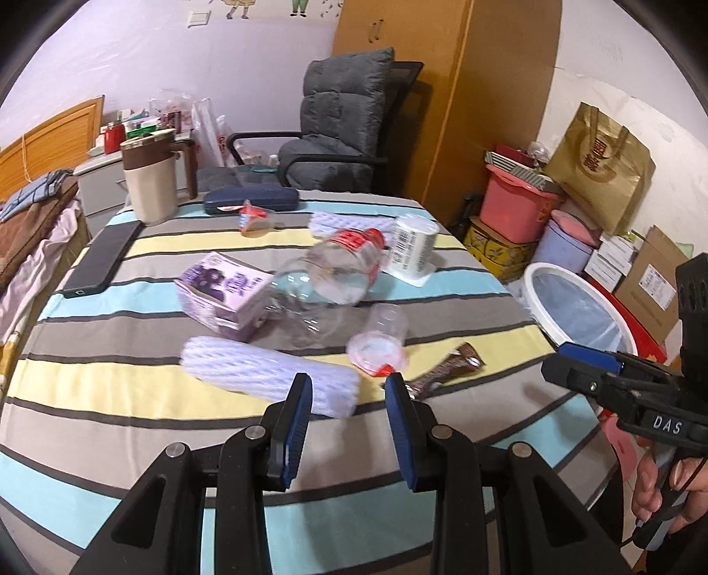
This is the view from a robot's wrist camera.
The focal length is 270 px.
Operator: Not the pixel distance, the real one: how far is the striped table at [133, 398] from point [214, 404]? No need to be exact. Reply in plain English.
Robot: Close to 6 cm.
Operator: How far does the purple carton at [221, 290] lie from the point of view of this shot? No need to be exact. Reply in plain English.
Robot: Maybe 19 cm.
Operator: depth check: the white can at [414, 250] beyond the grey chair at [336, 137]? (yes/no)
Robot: no
